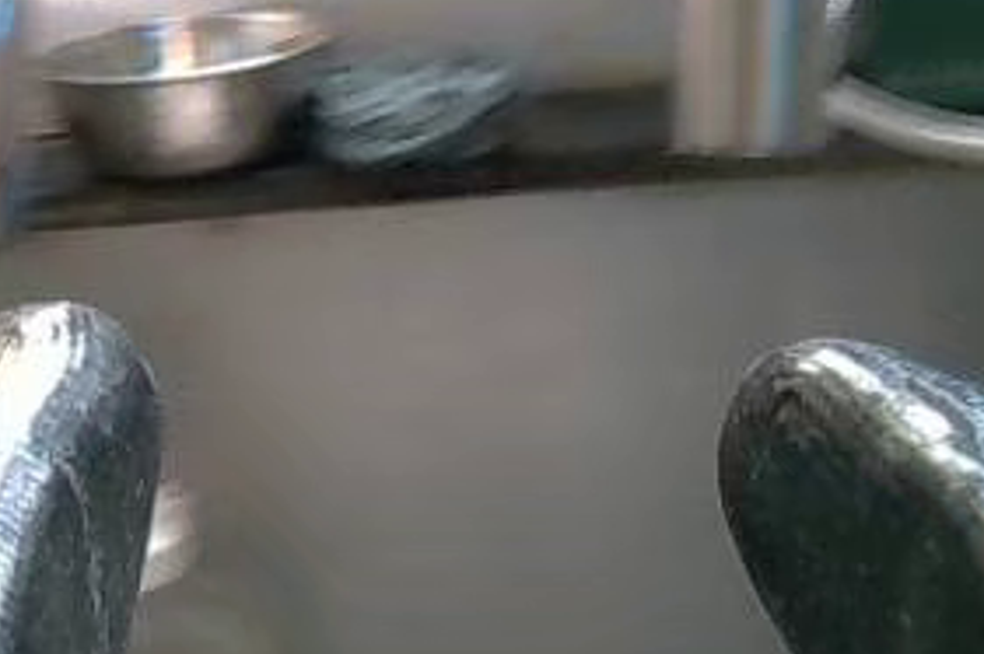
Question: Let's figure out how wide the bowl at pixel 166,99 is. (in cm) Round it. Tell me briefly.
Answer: Somewhere near 7 centimeters.

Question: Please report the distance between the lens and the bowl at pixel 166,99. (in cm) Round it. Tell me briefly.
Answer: Roughly 39 centimeters from the viewpoint.

